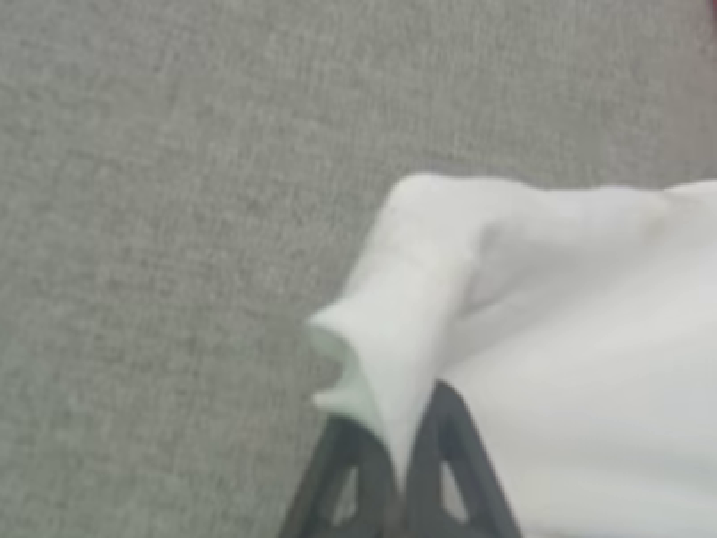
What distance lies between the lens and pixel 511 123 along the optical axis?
0.19 meters

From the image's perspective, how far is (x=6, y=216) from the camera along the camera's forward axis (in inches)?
6.10

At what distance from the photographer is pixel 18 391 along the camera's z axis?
0.454 ft

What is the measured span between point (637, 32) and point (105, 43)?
0.13 m

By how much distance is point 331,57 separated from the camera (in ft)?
0.63

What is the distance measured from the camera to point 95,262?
0.501 feet

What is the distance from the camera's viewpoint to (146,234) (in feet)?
0.52

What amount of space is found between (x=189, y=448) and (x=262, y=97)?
7.6cm

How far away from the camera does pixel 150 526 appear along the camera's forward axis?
0.428 ft

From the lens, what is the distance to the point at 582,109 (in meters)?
0.20

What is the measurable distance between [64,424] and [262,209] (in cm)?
5.3

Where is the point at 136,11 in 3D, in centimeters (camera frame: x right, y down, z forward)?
(-4.6, -5.3, 18.9)

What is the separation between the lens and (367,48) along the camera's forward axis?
7.70 inches

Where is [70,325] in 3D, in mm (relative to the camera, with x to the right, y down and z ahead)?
(-47, 9, 146)

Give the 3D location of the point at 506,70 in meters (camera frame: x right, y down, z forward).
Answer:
(0.033, -0.045, 0.200)
